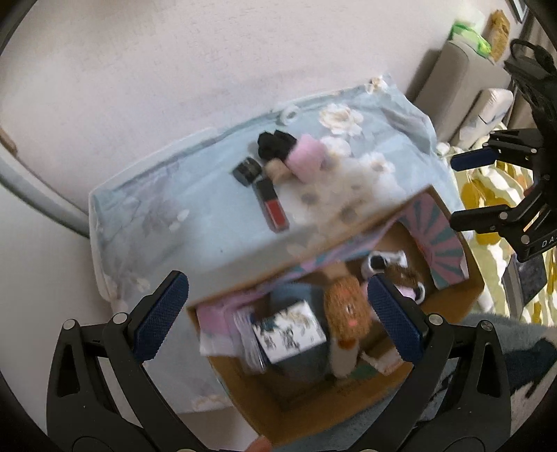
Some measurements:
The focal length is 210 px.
depth separation pixel column 442, row 301 to pixel column 366, row 123 ... 172 millimetres
lens-to-pixel column 318, row 57 distance ... 297 millimetres
farther target (pixel column 146, row 91, pixel column 229, row 144) ... pixel column 229, row 144
